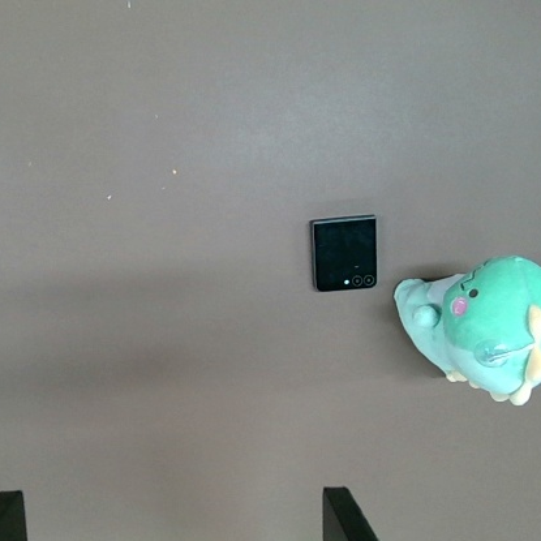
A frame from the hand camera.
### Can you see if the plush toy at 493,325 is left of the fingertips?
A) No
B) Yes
A

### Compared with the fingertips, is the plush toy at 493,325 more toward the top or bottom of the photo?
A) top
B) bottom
A

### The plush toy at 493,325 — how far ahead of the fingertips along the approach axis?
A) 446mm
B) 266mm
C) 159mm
B

